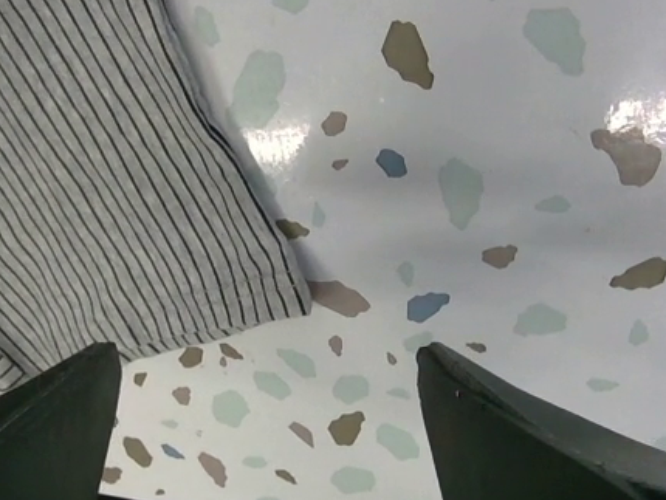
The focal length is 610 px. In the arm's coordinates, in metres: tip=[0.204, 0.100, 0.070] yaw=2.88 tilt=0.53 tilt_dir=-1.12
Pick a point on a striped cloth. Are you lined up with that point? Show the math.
Striped cloth: pixel (5, 188)
Going straight down, the gripper lands at: (337, 252)
Gap right in the picture ≈ -0.135 m
Gap up in the picture ≈ 0.007 m
Picture right, in the arm's axes = (cos(yaw), sin(yaw)) = (cos(2.88), sin(2.88)) = (-0.966, 0.259)
Picture up, in the arm's axes = (-sin(yaw), cos(yaw)) = (-0.259, -0.966)
Move = gap right · picture right + gap up · picture up = -0.135 · (-0.966, 0.259) + 0.007 · (-0.259, -0.966) = (0.129, -0.042) m
Goal = tip + move = (0.204, 0.100) + (0.129, -0.042) = (0.333, 0.058) m
Distance to move = √(0.129² + (-0.042)²) = 0.136 m
Lined up (within 0.02 m)? 0.136 ≥ 0.02, so no
